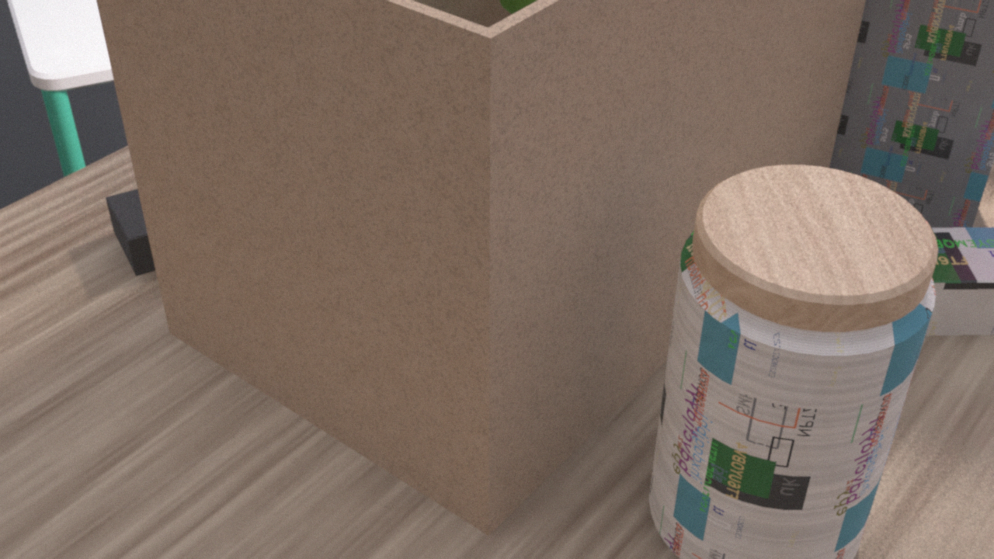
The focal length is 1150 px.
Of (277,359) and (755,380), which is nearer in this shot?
(755,380)

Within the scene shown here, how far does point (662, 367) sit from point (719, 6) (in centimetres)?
18.0

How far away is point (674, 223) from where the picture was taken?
0.49m

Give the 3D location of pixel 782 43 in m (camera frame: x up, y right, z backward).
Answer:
(0.104, 0.126, -0.510)

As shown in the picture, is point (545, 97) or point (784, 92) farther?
point (784, 92)

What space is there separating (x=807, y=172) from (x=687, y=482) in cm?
12.1

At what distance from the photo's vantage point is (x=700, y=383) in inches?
15.65

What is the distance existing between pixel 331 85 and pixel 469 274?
7.9 cm

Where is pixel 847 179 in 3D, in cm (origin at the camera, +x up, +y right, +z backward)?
(3.5, 12.4, -40.7)

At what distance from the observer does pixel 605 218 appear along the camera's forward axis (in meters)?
0.44

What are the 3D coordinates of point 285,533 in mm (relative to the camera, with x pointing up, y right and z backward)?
(-103, -86, -467)

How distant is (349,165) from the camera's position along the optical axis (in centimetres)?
40.4

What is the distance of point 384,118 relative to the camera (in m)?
0.38

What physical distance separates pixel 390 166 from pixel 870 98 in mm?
324

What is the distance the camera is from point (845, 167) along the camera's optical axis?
0.64m

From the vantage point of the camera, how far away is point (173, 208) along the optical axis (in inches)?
19.69

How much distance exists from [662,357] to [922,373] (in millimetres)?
124

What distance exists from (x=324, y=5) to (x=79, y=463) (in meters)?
0.24

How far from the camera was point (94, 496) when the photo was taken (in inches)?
18.98

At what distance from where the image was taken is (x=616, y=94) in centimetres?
40.6

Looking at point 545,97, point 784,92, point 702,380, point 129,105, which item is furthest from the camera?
point 784,92

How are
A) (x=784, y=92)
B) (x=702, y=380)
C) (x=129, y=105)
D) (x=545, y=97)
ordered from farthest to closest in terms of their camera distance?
(x=784, y=92) > (x=129, y=105) > (x=702, y=380) > (x=545, y=97)
